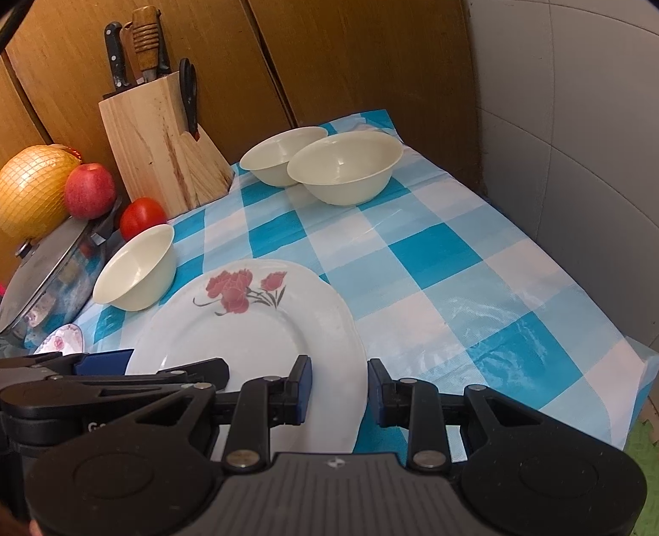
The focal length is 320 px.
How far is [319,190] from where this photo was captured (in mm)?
286

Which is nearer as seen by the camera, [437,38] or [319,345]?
[319,345]

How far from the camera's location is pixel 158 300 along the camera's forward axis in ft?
0.971

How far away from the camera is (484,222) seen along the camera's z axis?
247 mm

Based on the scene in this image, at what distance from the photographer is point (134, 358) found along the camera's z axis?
0.180m

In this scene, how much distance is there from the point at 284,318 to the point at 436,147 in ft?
1.807

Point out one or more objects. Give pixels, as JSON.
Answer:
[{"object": "netted yellow fruit", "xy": [33, 188]}]

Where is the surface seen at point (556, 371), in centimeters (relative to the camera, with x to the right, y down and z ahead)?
(13.3, 5.8, 14.4)

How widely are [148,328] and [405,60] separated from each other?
1.775ft

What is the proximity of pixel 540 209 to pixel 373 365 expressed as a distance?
0.569 meters

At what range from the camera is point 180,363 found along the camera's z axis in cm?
17.8

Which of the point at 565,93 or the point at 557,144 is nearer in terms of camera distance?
the point at 565,93

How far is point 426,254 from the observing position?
0.240m

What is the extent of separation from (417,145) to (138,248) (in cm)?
51.1

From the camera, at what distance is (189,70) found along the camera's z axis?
0.328 metres

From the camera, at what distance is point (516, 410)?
6.8cm

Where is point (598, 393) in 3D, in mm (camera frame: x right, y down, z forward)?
(156, 69, 123)

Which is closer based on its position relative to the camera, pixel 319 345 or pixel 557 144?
pixel 319 345
